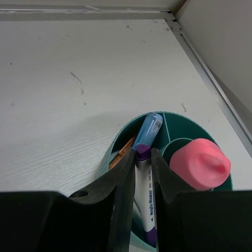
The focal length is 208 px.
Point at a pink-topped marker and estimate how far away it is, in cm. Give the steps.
Position in the image: (200, 164)
Opposite edges: (183, 146), (221, 184)
Apparent span = sqrt((221 - 183)^2 + (184 - 146)^2) = 54 px
Physical span: about 4.2 cm
Depth = focal length * physical span / apparent span = 208 * 4.2 / 54 = 16.2 cm
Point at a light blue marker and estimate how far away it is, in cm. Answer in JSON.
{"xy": [150, 130], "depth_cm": 22.5}
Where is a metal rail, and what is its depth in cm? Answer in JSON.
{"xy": [229, 113], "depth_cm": 46.8}
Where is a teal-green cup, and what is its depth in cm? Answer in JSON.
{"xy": [192, 124], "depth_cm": 26.1}
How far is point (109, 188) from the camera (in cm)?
8.0
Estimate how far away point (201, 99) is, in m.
0.426
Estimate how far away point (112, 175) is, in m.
0.097
